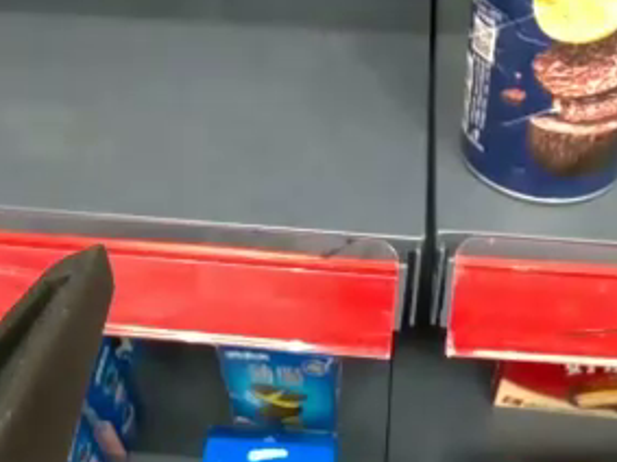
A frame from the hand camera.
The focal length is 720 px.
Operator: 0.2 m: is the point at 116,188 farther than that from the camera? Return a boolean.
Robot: True
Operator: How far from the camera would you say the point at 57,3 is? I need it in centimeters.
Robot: About 39.1 cm.
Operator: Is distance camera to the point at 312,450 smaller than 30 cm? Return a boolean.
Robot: False
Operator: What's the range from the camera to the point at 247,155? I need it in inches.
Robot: About 12.0 in.
